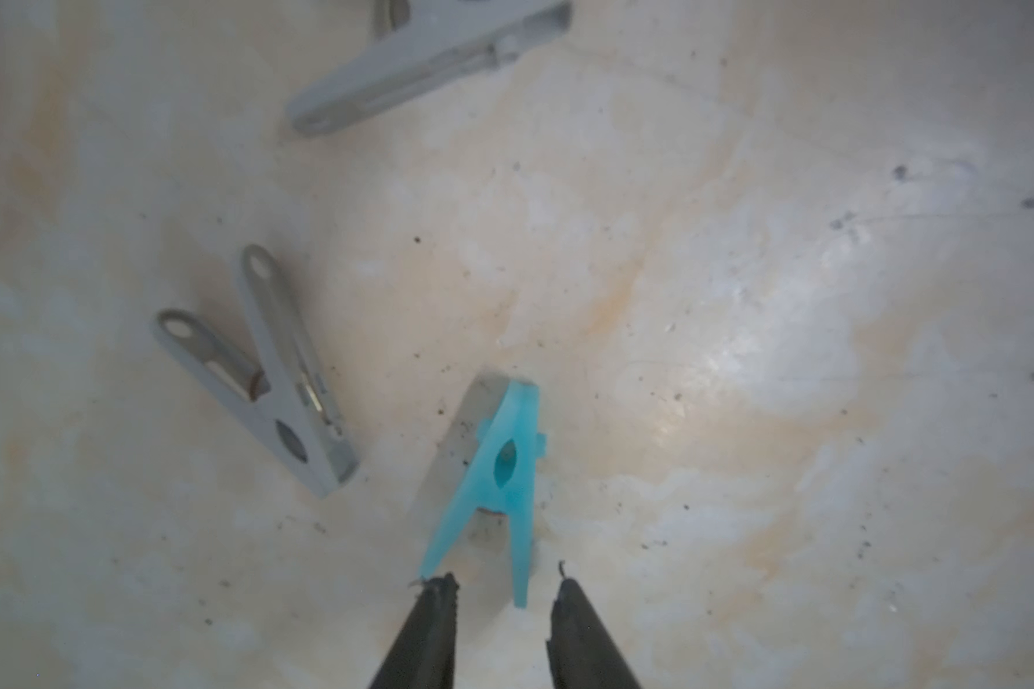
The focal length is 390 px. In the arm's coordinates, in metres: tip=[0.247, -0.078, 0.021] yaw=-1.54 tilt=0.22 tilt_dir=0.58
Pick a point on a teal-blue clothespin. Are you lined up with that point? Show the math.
Teal-blue clothespin: pixel (501, 476)
Where the gripper would land: (494, 554)
Offset right in the image: about 0.003 m
Offset up in the image: about 0.027 m
Image right, in the arm's axes = (cos(yaw), sin(yaw)) = (cos(-1.54), sin(-1.54)) = (0.031, -1.000)
Image up, in the arm's axes = (-sin(yaw), cos(yaw)) = (1.000, 0.031)
Move = offset right * image right + offset up * image up = 0.003 * (0.031, -1.000) + 0.027 * (1.000, 0.031) = (0.027, -0.002) m
Goal = tip + move = (0.247, -0.078) + (0.027, -0.002) = (0.274, -0.080) m
Length of the move = sqrt(0.027^2 + (-0.002)^2) = 0.027 m
Lined up (within 0.02 m)? 0.027 >= 0.02, so no
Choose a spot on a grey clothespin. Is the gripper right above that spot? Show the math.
Grey clothespin: pixel (270, 373)
Where the gripper would land: (494, 554)
Offset right in the image: about -0.047 m
Offset up in the image: about 0.049 m
Image right, in the arm's axes = (cos(yaw), sin(yaw)) = (cos(-1.54), sin(-1.54)) = (0.031, -1.000)
Image up, in the arm's axes = (-sin(yaw), cos(yaw)) = (1.000, 0.031)
Move = offset right * image right + offset up * image up = -0.047 * (0.031, -1.000) + 0.049 * (1.000, 0.031) = (0.048, 0.049) m
Goal = tip + move = (0.247, -0.078) + (0.048, 0.049) = (0.295, -0.029) m
Length of the move = sqrt(0.048^2 + 0.049^2) = 0.069 m
Lined up (within 0.02 m)? 0.069 >= 0.02, so no
